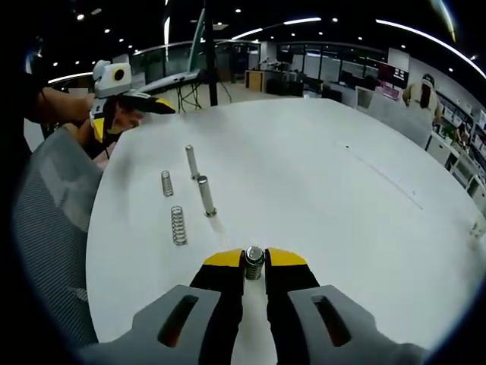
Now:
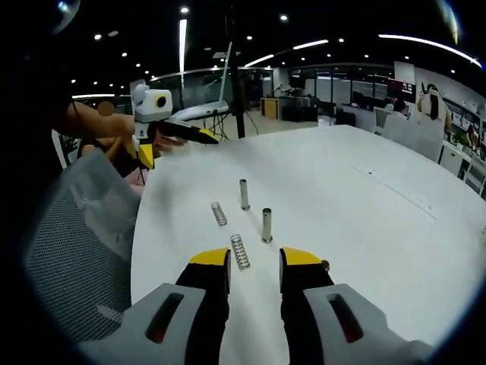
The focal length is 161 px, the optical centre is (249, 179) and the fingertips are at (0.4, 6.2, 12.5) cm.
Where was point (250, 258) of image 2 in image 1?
[188, 234]
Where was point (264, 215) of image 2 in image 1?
[200, 184]
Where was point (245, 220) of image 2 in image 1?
[193, 191]
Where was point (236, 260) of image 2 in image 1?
[173, 235]
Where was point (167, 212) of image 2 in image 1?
[124, 186]
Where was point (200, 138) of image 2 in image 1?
[156, 108]
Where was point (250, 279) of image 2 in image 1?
[185, 258]
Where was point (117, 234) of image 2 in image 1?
[80, 211]
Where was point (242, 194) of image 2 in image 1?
[190, 162]
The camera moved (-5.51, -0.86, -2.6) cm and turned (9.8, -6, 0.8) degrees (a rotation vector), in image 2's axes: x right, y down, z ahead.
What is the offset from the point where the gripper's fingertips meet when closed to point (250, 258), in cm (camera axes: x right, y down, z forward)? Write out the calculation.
In image 1: (188, 234)
Lens distortion: too large to triangulate
Estimated depth ≈ 19.9 cm
Right of the camera ≈ 0.1 cm
Down from the camera ≈ 10.7 cm
Offset = (right, down, depth) - fingertips = (0.1, 10.7, 19.9) - (0.4, 6.2, 12.5) = (-0.3, 4.5, 7.4) cm
Would closing now pinch that exact spot? no
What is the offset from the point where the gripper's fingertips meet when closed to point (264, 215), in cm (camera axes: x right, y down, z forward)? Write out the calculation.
In image 1: (200, 184)
Lens distortion: small
With the camera's turn undone = (200, 184) rotated by (-9.8, 6, -0.8) degrees = (217, 212)
Parallax in x = 217 - 264 = -47 px
Pixels from centre = 217 - 249 = -32 px
Depth = (focal length * move right - pixels from centre * move ahead) / parallax = (161 * (-5.51) - (-32) * (-2.6)) / (-47) = (-887.11 - 83.2) / (-47) = -970.31 / (-47) = 20.6 cm
Right of the camera = (x - centre x) * depth / focal length = (264 - 249) * 20.6 / 161 = 1.9 cm
Down from the camera = (y - centre y) * depth / focal length = (215 - 179) * 20.6 / 161 = 4.6 cm
Offset = (right, down, depth) - fingertips = (1.9, 4.6, 20.6) - (0.4, 6.2, 12.5) = (1.5, -1.6, 8.1) cm
Would closing now pinch that exact spot? no
